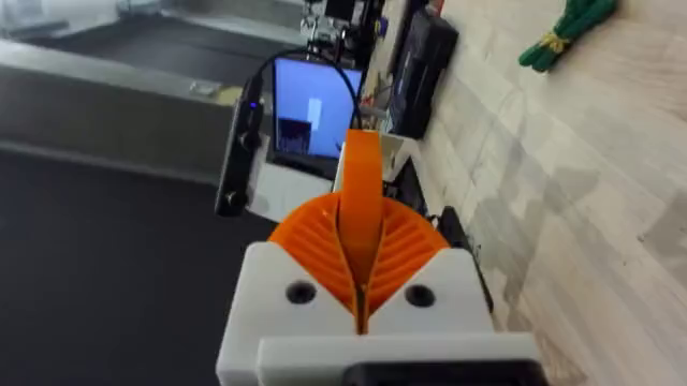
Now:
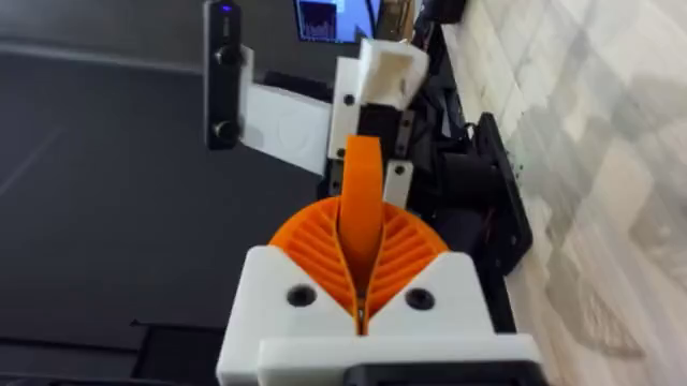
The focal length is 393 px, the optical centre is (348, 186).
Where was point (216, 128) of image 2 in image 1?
[228, 196]
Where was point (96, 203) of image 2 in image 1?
[27, 301]
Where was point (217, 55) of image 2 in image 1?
[240, 138]
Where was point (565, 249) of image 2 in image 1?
[520, 306]
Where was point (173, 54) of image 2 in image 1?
[144, 155]
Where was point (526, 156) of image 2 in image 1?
[483, 236]
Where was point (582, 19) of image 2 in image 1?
[516, 133]
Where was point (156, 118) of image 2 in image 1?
[115, 215]
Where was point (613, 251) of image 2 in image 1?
[555, 299]
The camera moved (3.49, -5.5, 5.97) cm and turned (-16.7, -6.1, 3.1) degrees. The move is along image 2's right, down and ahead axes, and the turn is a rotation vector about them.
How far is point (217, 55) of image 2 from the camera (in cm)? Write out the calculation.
Same point in image 1: (240, 138)
Lens distortion: small
Corrected for the turn = (240, 138) rotated by (16.7, 6.1, -3.1) degrees = (272, 22)
Disparity in x = 272 - 217 = 55 px
Pixels from centre = 272 - 348 = -76 px
Depth = (focal length × move right - pixels from centre × move ahead) / disparity = (393 × 3.49 - (-76) × 5.97) / 55 = (1371.57 - (-453.72)) / 55 = 1825.29 / 55 = 33.2 cm
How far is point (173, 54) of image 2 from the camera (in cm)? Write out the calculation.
Same point in image 1: (144, 155)
Lens distortion: small
Corrected for the turn = (144, 155) rotated by (16.7, 6.1, -3.1) degrees = (179, 49)
Disparity in x = 179 - 173 = 6 px, too small to triangulate
Estimated depth ≈ 342.2 cm
